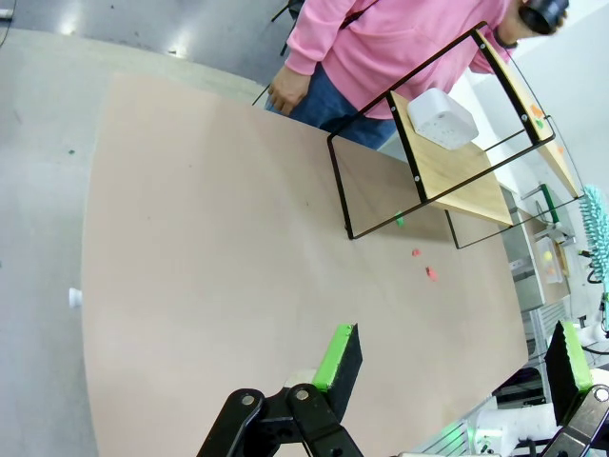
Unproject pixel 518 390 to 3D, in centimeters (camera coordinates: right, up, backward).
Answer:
(109.2, -76.2, -147.9)

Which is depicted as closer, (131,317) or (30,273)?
(131,317)

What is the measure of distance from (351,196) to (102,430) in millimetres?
588

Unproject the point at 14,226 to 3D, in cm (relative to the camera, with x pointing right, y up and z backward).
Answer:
(-96.2, 6.6, -81.6)

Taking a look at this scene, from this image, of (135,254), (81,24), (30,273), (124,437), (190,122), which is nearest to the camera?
(124,437)

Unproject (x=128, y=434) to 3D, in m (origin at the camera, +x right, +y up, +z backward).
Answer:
(-0.189, -0.195, -0.285)

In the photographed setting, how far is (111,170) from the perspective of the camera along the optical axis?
389mm

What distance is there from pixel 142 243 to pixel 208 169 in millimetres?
179

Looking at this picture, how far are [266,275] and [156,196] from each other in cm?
21.3

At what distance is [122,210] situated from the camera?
387 mm

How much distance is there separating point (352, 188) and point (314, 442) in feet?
2.13

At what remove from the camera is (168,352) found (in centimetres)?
36.8

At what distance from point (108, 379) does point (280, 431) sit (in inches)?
11.67

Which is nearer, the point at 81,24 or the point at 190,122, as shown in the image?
the point at 190,122

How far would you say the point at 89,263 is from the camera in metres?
0.33

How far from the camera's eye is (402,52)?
58.6 cm

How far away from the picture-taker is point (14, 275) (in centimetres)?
77.9

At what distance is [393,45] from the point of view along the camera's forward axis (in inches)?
22.68

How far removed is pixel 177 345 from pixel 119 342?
77 mm

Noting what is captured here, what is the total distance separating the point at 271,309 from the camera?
1.728ft

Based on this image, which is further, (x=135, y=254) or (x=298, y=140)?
(x=298, y=140)

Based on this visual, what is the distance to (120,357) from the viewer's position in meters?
0.32

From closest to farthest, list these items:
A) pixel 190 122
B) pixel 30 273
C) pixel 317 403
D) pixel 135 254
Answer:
1. pixel 317 403
2. pixel 135 254
3. pixel 190 122
4. pixel 30 273
